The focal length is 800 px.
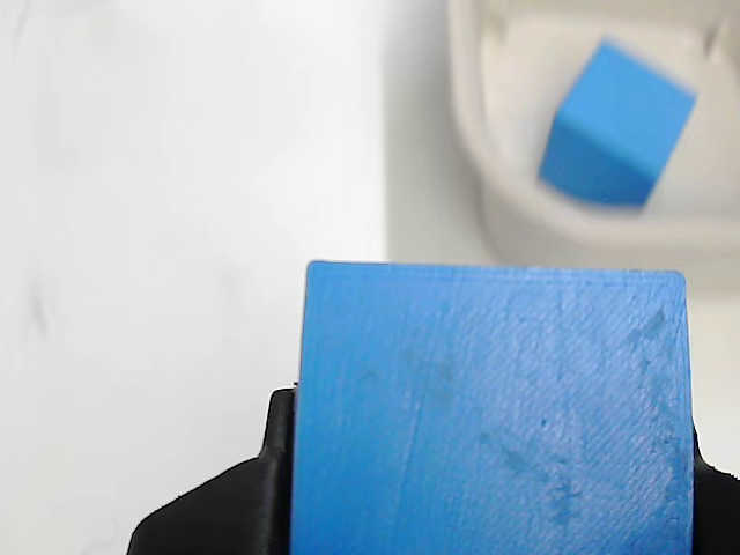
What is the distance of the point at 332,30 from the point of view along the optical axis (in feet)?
1.285

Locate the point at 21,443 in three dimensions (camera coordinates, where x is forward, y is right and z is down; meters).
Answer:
(0.299, -0.158, 0.070)

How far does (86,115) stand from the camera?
366 millimetres

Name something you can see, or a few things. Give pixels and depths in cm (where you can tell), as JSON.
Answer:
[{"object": "held cube", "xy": [491, 411]}, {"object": "bin", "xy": [474, 139], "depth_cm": 29.8}]

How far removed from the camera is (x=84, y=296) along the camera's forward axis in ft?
1.072

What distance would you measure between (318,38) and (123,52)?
4.13 inches

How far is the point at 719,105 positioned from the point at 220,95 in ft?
0.850

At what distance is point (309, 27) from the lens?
1.285 feet

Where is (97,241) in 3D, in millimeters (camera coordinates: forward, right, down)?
(337, -132, -18)

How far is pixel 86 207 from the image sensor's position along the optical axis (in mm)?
344

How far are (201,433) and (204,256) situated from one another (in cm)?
7.8

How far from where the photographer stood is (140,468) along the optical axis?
11.77 inches

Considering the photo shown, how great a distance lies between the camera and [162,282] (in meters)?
0.331

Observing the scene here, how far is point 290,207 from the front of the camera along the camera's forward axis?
347 millimetres

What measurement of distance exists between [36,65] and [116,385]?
19.3 centimetres
